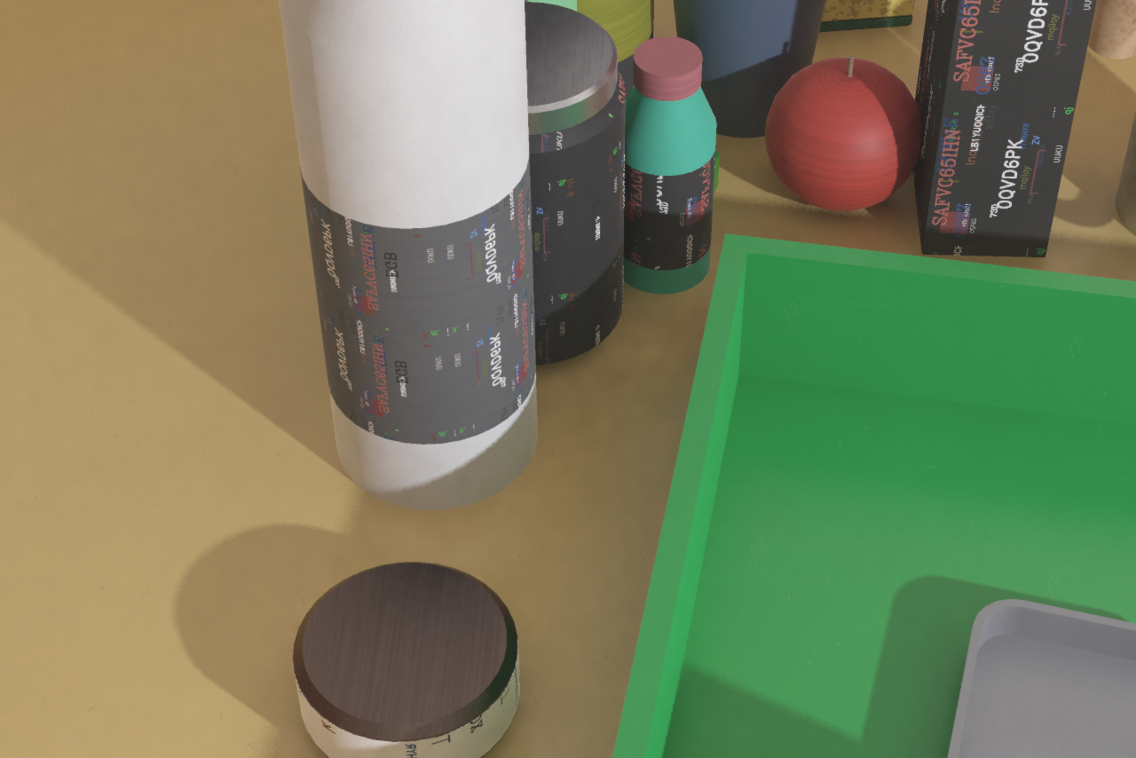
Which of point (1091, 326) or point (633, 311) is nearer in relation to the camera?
point (1091, 326)

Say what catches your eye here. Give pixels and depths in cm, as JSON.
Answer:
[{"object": "bottle", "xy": [667, 169], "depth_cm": 91.0}]

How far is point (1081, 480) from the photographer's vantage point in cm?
87.0

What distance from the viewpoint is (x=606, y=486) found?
2.870 feet

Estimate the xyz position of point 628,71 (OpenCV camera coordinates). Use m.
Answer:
(0.031, -0.155, 1.036)

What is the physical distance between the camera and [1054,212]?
1001 millimetres

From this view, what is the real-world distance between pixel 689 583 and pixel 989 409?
7.60 inches

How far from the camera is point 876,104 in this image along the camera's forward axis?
0.958 meters

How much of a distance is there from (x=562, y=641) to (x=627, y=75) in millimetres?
341

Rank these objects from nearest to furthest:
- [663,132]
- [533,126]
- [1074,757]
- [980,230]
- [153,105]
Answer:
[1074,757]
[533,126]
[663,132]
[980,230]
[153,105]

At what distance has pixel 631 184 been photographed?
923mm

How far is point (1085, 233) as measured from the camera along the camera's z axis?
98.9 cm

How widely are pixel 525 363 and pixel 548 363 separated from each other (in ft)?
0.254

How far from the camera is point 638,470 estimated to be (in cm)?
88.1

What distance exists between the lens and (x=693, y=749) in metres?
0.774

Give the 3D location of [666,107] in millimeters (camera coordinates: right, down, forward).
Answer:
(43, -118, 896)

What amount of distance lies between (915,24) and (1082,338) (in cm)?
30.7

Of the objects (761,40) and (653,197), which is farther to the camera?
(761,40)
